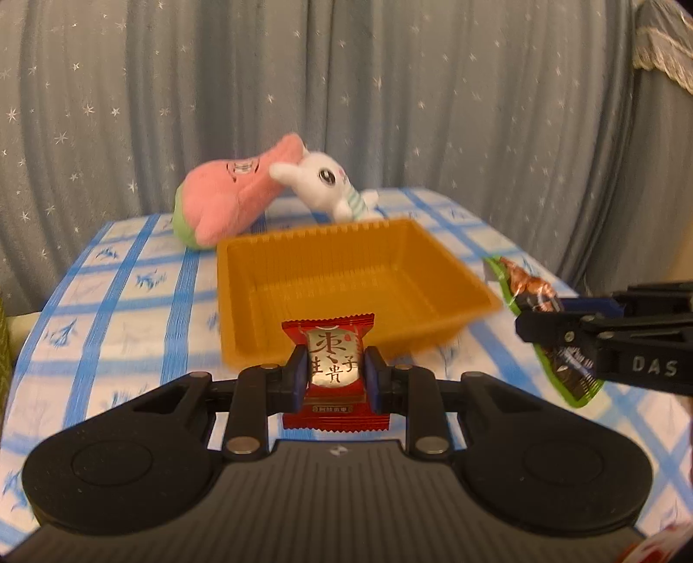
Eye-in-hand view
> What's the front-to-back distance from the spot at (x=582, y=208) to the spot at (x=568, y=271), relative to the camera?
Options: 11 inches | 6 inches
6 inches
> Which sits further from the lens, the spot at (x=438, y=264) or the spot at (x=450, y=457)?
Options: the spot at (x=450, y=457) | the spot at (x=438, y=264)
the spot at (x=438, y=264)
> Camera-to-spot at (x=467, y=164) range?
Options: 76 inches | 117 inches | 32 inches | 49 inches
32 inches
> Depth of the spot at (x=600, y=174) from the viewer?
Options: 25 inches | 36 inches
36 inches
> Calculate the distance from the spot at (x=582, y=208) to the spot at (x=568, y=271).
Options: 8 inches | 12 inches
12 inches
